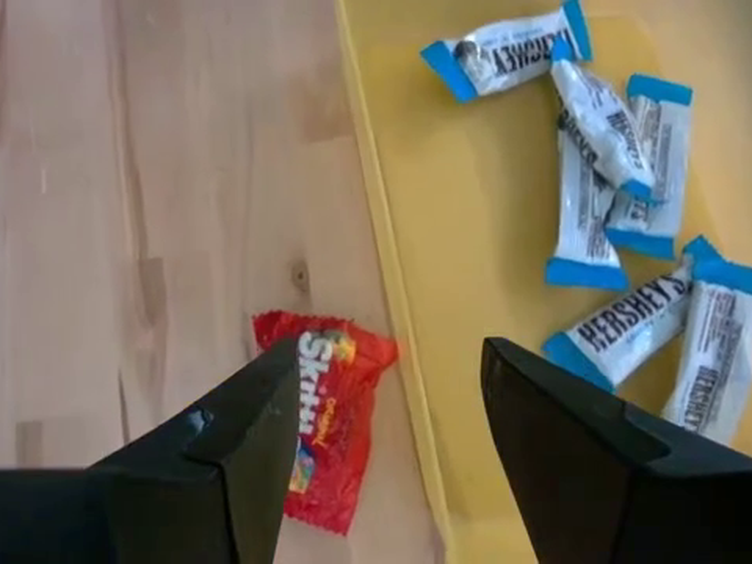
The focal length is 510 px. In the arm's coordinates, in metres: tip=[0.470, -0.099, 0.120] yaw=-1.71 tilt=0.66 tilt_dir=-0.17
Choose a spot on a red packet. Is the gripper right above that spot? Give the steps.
Red packet: pixel (320, 415)
Spot straight below the gripper: (374, 400)
Offset right in the image ≈ -0.022 m
Offset up in the image ≈ -0.007 m
Image right, in the arm's axes = (cos(yaw), sin(yaw)) = (cos(-1.71), sin(-1.71)) = (-0.139, -0.990)
Image up, in the arm's axes = (-sin(yaw), cos(yaw)) = (0.990, -0.139)
Move = offset right * image right + offset up * image up = -0.022 * (-0.139, -0.990) + (-0.007) * (0.990, -0.139) = (-0.004, 0.023) m
Goal = tip + move = (0.470, -0.099) + (-0.004, 0.023) = (0.466, -0.076) m
Length of the move = sqrt((-0.004)^2 + 0.023^2) = 0.023 m
Lined up (within 0.02 m)? 0.023 >= 0.02, so no
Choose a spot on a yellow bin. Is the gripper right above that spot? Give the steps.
Yellow bin: pixel (484, 268)
Spot straight below the gripper: (374, 400)
Offset right in the image ≈ 0.052 m
Offset up in the image ≈ 0.060 m
Image right, in the arm's axes = (cos(yaw), sin(yaw)) = (cos(-1.71), sin(-1.71)) = (-0.139, -0.990)
Image up, in the arm's axes = (-sin(yaw), cos(yaw)) = (0.990, -0.139)
Move = offset right * image right + offset up * image up = 0.052 * (-0.139, -0.990) + 0.060 * (0.990, -0.139) = (0.052, -0.060) m
Goal = tip + move = (0.470, -0.099) + (0.052, -0.060) = (0.522, -0.159) m
Length of the move = sqrt(0.052^2 + (-0.060)^2) = 0.079 m
Lined up (within 0.02 m)? 0.079 >= 0.02, so no
